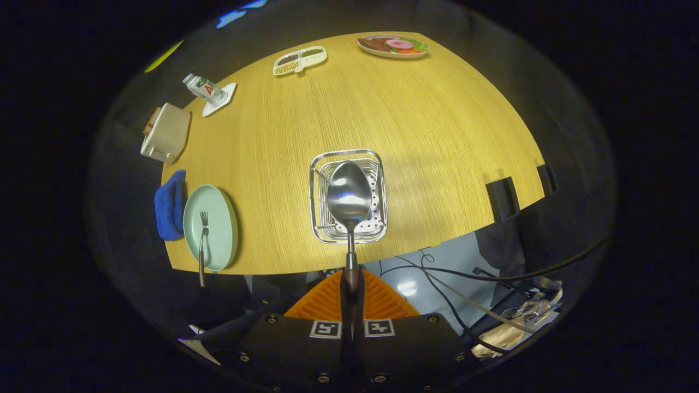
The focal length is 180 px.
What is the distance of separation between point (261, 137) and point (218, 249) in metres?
0.29

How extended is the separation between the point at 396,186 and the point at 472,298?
3.799ft

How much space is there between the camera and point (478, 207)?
9.78 inches

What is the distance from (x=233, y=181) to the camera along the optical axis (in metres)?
0.31

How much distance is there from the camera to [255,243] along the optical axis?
0.950 feet

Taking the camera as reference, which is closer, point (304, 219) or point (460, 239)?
point (304, 219)

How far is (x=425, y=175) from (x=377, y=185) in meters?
0.08

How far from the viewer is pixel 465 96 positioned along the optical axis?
27.2 cm

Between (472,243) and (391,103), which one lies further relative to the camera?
(472,243)

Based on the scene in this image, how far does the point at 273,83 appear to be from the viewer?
0.34m

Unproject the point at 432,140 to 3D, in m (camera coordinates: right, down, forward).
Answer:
(0.139, -0.126, 0.272)

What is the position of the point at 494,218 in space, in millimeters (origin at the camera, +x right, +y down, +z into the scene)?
(247, 30, 240)

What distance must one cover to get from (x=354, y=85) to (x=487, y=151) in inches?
12.32

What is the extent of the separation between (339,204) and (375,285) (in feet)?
0.25

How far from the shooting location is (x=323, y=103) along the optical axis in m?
0.31

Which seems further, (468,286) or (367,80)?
(468,286)

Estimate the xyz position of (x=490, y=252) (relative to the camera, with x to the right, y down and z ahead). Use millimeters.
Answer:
(692, 284, 670)

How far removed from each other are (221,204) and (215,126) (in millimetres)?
288

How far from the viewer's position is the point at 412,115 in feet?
0.93

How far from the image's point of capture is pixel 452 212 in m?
0.26

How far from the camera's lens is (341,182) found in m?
0.14
